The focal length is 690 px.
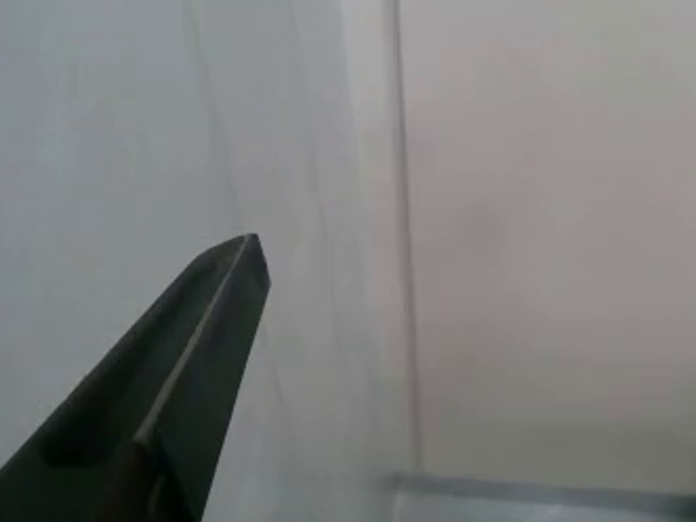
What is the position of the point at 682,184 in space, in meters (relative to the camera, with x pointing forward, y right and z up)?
(0.501, 0.261, 0.061)

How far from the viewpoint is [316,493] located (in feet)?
1.773

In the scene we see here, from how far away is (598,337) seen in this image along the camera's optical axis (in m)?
0.616

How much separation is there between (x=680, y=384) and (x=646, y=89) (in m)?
0.320

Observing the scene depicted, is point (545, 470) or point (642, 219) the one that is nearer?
point (642, 219)

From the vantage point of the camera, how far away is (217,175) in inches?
13.56

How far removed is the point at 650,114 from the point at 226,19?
30.7cm

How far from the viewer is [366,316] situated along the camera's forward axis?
2.078ft

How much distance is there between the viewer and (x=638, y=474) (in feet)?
2.428

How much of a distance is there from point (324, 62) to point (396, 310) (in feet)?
0.851

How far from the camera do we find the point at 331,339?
1.762ft

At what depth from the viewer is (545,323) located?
61.8 cm

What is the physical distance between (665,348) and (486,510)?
35.5 cm

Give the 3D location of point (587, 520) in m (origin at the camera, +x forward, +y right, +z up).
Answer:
(0.815, 0.302, -0.329)

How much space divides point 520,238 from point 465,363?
6.39 inches

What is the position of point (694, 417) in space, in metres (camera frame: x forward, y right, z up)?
(0.658, 0.361, -0.164)

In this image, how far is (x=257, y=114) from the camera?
0.379 metres

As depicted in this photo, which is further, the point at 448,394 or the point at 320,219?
the point at 448,394

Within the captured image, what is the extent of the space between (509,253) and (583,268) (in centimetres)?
6.6

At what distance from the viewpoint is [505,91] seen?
0.491 metres
